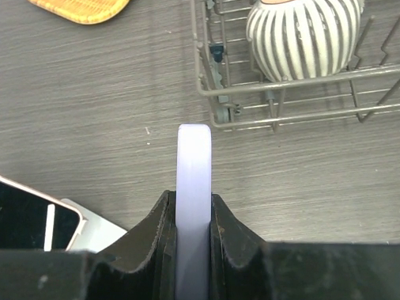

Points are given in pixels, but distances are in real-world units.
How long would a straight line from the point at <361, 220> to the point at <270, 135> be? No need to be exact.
Just about 5 in.
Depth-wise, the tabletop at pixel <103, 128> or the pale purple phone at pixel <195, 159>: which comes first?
The pale purple phone is the nearer one.
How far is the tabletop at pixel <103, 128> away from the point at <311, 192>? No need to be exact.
~11 in
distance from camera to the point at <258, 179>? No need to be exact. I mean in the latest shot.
It's roughly 14 in from the lens.
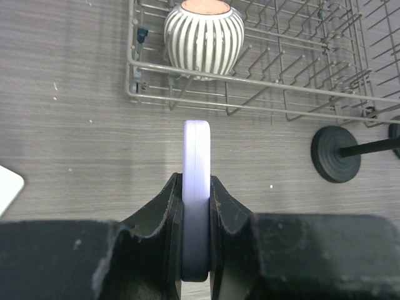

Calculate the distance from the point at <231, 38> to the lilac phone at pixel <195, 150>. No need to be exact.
About 8 in.
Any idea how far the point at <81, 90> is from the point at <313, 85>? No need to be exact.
Best guess: 17 in.
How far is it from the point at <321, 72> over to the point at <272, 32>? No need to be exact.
Roughly 5 in in a straight line.
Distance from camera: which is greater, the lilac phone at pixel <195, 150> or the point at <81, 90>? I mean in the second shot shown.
Probably the point at <81, 90>.
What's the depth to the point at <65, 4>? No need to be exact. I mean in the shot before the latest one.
I'd say 18 in.
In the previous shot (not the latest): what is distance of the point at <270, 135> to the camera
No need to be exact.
Depth: 15 in.
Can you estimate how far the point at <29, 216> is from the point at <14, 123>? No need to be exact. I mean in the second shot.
Just about 5 in.
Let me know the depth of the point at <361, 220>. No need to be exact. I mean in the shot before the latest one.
13 in from the camera.
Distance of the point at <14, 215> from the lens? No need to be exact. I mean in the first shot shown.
Maybe 11 in.
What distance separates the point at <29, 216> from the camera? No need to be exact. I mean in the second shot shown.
It's roughly 12 in from the lens.
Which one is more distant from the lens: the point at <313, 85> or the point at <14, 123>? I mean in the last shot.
The point at <313, 85> is the more distant one.
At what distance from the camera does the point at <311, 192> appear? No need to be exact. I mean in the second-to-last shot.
Approximately 14 in.
